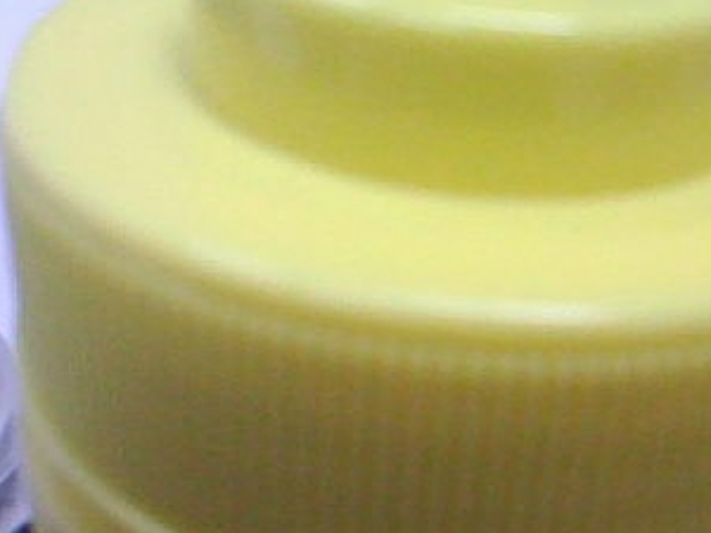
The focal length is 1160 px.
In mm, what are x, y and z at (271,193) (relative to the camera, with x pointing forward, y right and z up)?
(60, -4, 4)

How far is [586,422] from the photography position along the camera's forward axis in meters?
0.06

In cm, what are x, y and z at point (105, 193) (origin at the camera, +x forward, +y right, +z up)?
(6.1, -1.3, 0.4)

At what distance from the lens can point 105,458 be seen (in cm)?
6.5

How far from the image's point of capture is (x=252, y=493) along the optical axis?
6.1 centimetres

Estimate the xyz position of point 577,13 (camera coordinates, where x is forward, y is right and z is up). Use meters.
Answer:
(0.059, 0.011, 0.013)

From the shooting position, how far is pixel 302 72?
0.06 metres

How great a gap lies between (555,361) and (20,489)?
22.6cm

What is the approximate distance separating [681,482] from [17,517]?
0.22m

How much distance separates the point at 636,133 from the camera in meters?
0.06

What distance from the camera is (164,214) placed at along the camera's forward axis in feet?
0.20

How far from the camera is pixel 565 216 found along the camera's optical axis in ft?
0.20

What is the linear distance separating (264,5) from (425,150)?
1.2cm

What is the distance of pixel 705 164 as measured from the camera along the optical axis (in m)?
0.06

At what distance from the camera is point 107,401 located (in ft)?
0.21
